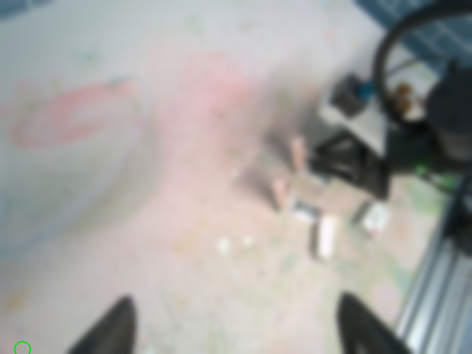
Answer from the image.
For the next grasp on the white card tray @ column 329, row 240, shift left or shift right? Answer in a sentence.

To bring the tool in line with the white card tray @ column 329, row 240, nudge it right.

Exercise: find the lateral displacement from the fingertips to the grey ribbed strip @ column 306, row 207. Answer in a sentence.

Measured left/right from the fingertips, the grey ribbed strip @ column 306, row 207 sits 10.9 centimeters to the right.

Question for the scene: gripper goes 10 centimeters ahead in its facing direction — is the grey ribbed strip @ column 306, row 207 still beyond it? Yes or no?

yes

